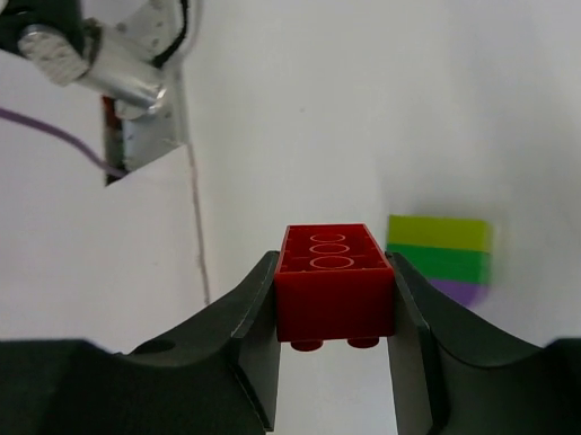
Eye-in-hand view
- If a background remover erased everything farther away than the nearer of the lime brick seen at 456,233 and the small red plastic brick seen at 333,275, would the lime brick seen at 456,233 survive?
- No
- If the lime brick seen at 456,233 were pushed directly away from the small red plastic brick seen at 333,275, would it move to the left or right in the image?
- Right
